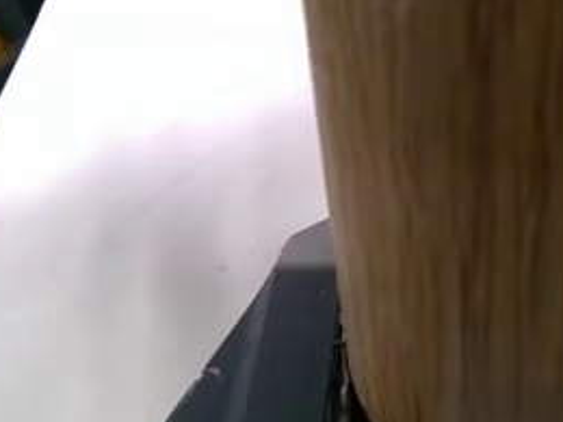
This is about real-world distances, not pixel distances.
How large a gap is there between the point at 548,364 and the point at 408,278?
1.1 centimetres

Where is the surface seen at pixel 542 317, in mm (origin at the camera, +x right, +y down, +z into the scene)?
(16, 7, 51)

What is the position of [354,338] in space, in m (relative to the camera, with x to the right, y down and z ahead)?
(0.005, 0.009, 0.060)

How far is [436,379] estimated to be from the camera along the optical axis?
0.184 ft

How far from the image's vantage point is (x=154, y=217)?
12.05 inches

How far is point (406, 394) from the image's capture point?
5.8 centimetres

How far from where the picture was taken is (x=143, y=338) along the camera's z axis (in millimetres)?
253

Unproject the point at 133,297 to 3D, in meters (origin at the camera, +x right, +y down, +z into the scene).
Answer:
(-0.044, 0.026, 0.273)

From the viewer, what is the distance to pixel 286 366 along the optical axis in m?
0.065

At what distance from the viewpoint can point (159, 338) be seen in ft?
0.815

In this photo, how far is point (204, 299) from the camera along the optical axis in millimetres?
250

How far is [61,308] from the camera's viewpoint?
11.63 inches

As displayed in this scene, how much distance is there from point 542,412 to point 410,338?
10 mm

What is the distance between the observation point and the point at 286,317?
0.070 metres
